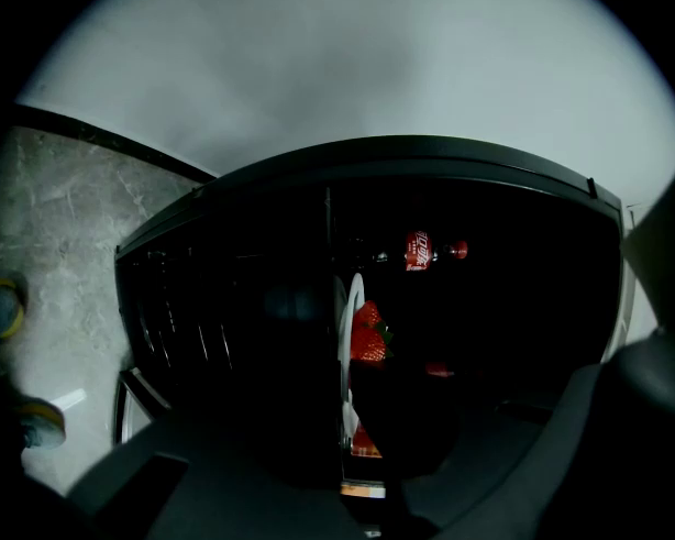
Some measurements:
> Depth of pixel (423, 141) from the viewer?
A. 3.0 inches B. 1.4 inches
A
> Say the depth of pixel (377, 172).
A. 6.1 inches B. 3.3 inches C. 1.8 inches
B
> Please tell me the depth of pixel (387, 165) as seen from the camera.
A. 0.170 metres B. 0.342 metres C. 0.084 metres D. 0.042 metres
C
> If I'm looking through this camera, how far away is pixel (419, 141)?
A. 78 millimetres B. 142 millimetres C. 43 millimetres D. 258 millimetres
A
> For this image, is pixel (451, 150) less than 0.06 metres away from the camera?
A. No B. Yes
A
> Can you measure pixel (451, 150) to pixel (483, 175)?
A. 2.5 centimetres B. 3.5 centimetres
A
